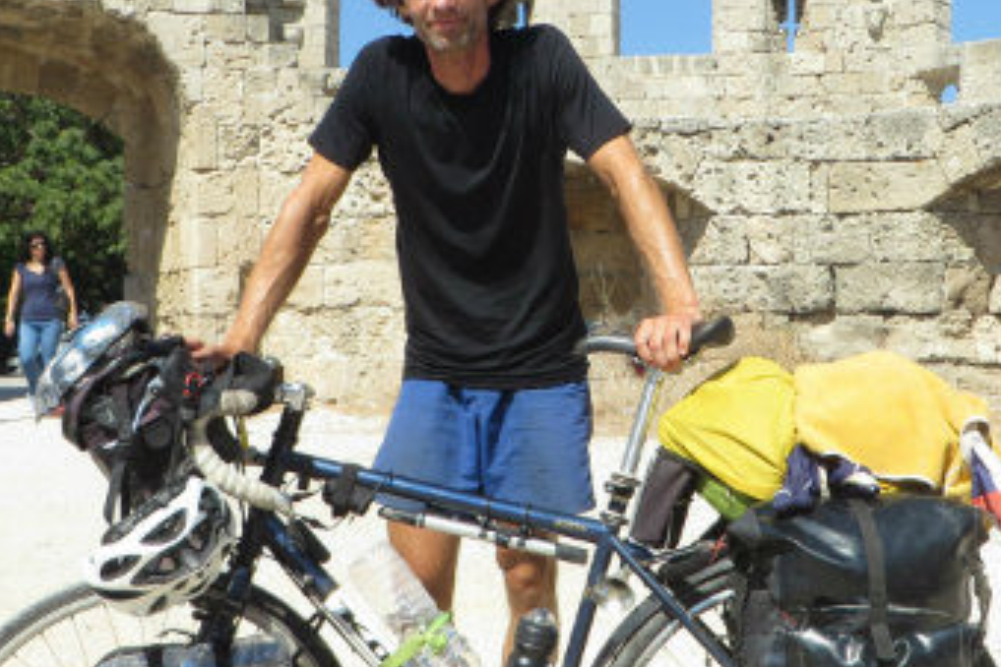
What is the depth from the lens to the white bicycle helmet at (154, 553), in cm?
191.0
